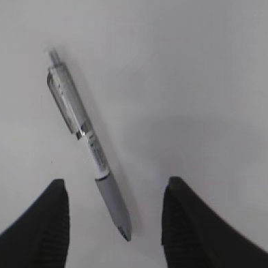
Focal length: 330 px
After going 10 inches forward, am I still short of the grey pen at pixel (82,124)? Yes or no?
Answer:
No
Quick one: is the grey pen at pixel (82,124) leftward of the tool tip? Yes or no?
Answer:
Yes
